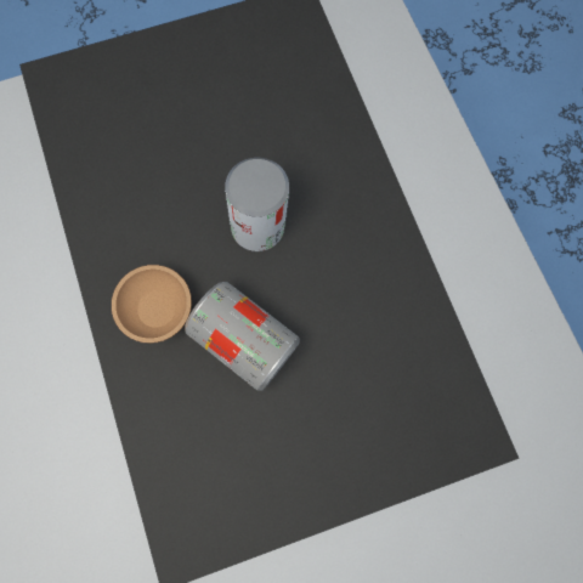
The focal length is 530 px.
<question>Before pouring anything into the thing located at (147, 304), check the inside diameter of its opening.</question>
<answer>3.2 inches.</answer>
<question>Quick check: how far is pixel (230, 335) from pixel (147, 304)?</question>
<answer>5.2 inches.</answer>
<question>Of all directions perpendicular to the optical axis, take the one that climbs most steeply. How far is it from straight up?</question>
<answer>76°.</answer>
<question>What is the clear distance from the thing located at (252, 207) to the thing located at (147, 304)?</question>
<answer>3.2 inches.</answer>
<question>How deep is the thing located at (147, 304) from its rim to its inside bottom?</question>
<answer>1.2 inches.</answer>
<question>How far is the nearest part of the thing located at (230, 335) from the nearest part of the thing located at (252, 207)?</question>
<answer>2.2 inches.</answer>
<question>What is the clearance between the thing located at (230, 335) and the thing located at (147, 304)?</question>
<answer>0.2 inches.</answer>
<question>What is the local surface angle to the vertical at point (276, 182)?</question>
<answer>90°.</answer>
